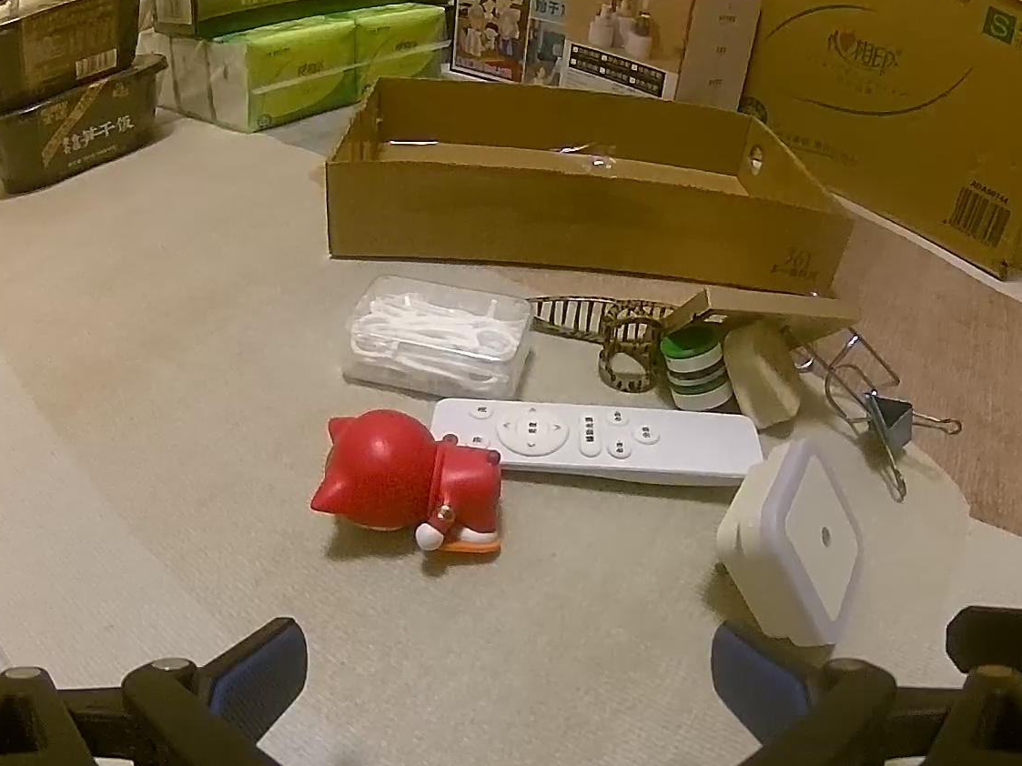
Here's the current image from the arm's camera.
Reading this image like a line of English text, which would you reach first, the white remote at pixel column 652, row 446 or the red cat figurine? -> the red cat figurine
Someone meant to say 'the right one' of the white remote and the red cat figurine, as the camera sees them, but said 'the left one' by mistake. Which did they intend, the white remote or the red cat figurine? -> the white remote
